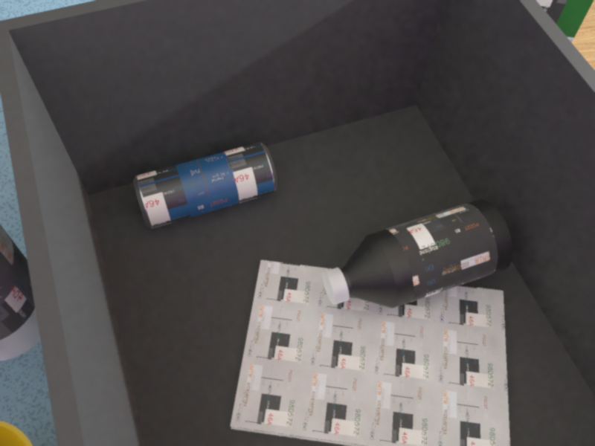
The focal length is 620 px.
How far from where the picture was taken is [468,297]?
57.7 cm

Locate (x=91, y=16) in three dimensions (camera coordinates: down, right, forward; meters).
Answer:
(-0.156, -0.156, 0.467)

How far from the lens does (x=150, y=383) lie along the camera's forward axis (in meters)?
0.54

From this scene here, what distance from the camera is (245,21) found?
0.52 metres

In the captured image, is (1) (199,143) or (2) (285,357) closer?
(2) (285,357)

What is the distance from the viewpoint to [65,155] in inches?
22.04

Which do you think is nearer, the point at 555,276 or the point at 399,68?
the point at 555,276

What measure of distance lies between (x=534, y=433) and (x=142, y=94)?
0.45 metres

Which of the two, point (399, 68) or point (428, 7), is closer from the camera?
point (428, 7)

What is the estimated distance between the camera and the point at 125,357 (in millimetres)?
547

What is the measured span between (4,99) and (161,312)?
23.8cm

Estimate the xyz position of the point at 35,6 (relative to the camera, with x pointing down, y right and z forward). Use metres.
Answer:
(-0.276, -0.334, 0.789)

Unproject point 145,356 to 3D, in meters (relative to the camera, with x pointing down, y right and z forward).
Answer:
(0.119, -0.135, 0.551)

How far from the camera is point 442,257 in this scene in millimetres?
526

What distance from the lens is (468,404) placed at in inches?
20.67

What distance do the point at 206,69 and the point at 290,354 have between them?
0.26m

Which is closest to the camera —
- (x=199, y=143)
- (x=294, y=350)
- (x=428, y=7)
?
(x=294, y=350)

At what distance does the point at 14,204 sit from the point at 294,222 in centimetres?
28.7

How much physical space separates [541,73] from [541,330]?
0.24 m

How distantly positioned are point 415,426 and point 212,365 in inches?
7.15

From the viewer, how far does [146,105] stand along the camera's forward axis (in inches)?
22.17

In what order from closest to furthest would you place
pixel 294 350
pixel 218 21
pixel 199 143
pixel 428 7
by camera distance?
pixel 218 21, pixel 294 350, pixel 428 7, pixel 199 143

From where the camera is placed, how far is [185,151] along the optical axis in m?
0.64
